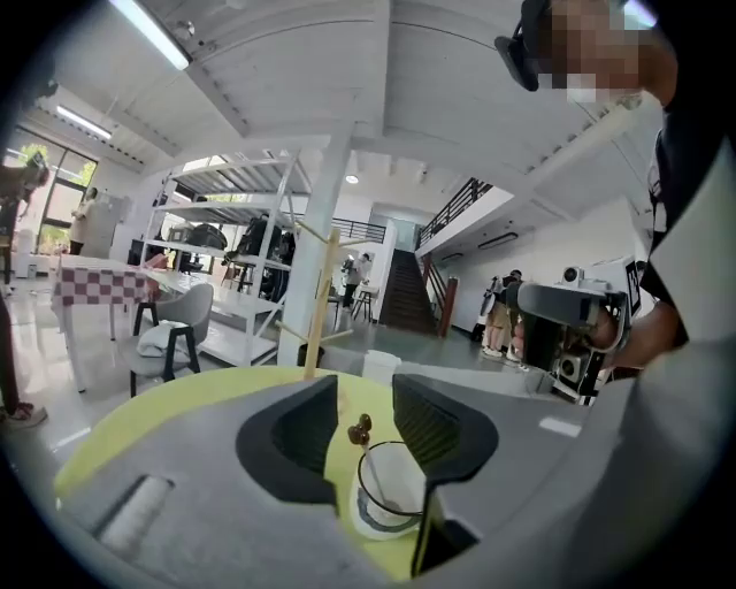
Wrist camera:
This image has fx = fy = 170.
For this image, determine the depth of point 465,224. ~138.7 in.
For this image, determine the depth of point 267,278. ~140.6 in.
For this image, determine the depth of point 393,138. ~65.5 in.
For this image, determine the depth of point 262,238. ~45.7 in.
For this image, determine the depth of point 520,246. ~123.2 in.
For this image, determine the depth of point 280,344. ~60.7 in.
